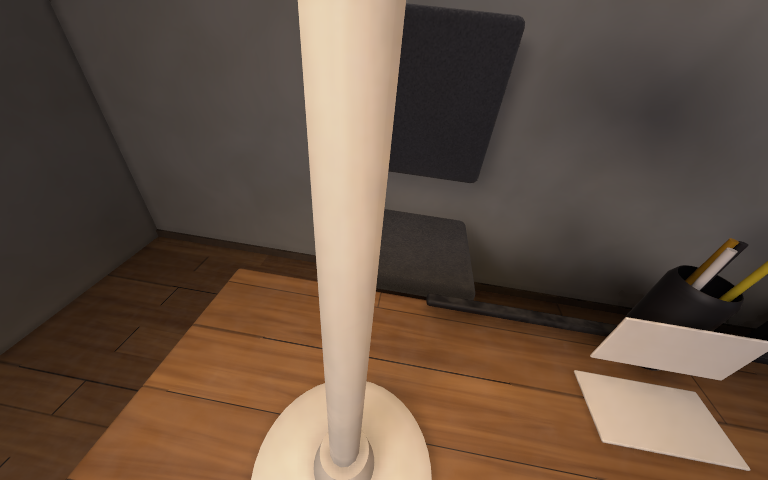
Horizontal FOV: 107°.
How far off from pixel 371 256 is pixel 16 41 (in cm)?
186.3

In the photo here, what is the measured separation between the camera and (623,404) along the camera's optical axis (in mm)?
501

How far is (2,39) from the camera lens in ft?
3.497

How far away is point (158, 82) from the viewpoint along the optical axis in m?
1.308

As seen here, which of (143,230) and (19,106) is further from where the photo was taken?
(143,230)

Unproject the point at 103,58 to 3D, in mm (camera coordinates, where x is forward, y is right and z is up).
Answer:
(1280, -1250, 809)

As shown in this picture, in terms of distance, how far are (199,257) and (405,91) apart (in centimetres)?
155.4

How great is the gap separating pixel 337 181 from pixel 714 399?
815mm

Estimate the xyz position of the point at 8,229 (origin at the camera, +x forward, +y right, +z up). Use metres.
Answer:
(1.164, -1.521, 0.043)

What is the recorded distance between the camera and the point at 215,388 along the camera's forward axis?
46.8cm

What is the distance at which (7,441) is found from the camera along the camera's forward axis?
97.9 cm

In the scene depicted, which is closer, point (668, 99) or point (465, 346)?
point (465, 346)

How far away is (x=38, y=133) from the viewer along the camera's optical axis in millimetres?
1209

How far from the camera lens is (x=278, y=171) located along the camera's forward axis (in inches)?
58.57

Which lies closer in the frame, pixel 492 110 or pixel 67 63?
pixel 492 110

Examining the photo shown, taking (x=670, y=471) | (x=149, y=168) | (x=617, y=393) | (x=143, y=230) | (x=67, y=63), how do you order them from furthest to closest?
(x=143, y=230) → (x=149, y=168) → (x=67, y=63) → (x=617, y=393) → (x=670, y=471)

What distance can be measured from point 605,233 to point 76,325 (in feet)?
8.424

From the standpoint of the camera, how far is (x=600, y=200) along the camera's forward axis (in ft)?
4.369

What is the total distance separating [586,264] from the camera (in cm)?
154.9

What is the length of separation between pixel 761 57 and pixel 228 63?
76.70 inches

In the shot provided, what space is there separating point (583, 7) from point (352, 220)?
1315 millimetres

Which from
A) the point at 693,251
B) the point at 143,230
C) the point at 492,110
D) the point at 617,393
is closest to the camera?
the point at 617,393

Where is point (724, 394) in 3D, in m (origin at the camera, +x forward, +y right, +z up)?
(0.539, 0.639, -0.290)
